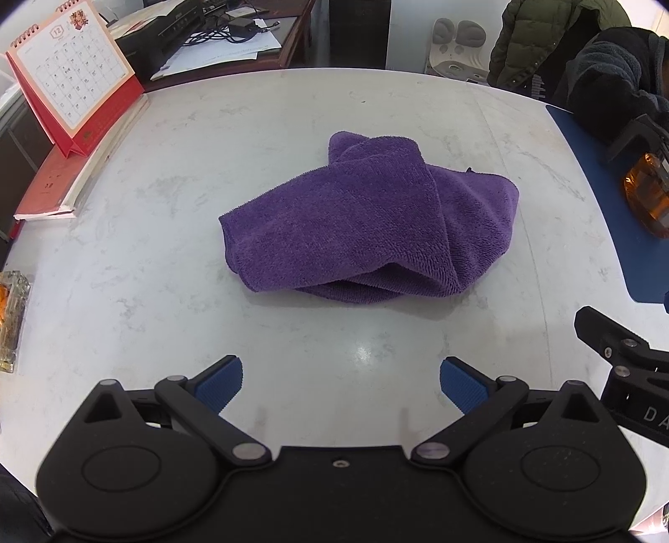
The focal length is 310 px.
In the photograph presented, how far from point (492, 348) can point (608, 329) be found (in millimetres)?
136

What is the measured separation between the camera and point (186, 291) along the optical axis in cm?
26.2

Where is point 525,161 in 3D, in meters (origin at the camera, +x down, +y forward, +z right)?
(-0.168, 0.335, 0.242)

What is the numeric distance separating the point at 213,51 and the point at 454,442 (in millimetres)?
783

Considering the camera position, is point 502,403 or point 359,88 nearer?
point 502,403

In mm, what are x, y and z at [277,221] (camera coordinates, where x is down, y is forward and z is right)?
(-59, 264, -57)

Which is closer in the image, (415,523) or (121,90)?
(415,523)

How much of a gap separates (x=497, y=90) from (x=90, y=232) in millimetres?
659

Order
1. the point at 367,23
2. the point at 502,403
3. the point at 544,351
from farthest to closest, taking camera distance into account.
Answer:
the point at 367,23
the point at 544,351
the point at 502,403

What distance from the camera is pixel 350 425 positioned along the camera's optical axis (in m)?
0.22

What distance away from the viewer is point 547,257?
0.28 metres

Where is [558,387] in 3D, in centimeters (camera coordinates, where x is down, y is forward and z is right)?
(9.1, 22.4, 19.8)

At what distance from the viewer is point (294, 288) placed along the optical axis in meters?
0.24

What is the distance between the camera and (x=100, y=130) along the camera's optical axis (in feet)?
1.04

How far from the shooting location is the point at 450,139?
0.34 m

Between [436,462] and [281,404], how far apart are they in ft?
0.62

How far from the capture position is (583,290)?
0.26 meters

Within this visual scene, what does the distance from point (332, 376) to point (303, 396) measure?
2.7cm

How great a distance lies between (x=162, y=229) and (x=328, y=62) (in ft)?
5.46

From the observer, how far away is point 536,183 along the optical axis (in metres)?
0.32

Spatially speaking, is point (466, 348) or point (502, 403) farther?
point (466, 348)

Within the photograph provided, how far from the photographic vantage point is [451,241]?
0.787 feet

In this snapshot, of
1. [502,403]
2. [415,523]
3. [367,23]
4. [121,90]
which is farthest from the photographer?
[367,23]
